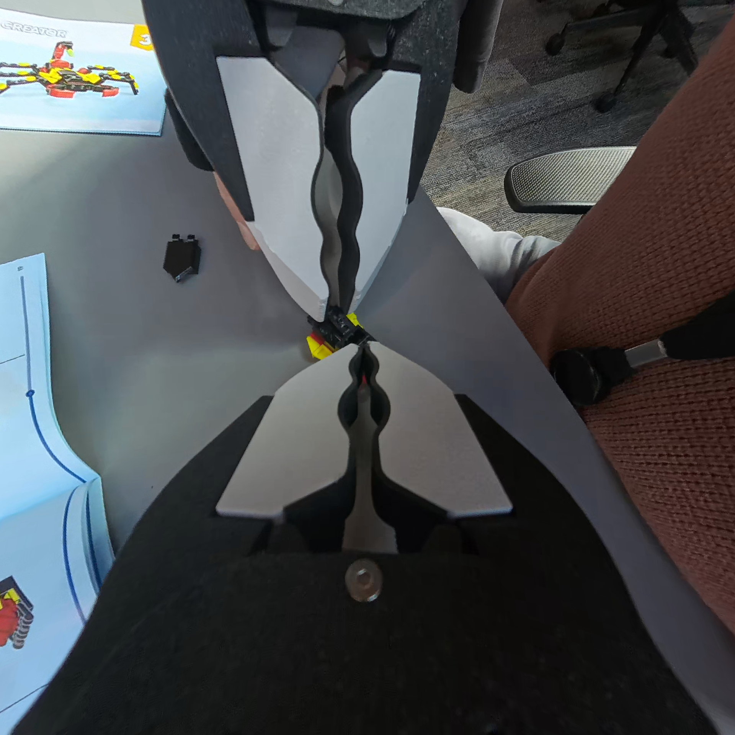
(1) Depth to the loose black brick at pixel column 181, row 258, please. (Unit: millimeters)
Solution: Somewhere near 168 millimeters.
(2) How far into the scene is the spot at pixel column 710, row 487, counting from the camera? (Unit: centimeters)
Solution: I'd estimate 11.9 centimeters.
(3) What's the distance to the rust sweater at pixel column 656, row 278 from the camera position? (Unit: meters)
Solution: It's 0.135 meters away.
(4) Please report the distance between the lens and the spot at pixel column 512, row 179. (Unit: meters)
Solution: I'd say 0.376 meters.
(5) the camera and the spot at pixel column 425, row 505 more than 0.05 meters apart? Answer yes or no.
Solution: yes
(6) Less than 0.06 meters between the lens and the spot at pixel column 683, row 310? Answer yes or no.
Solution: no
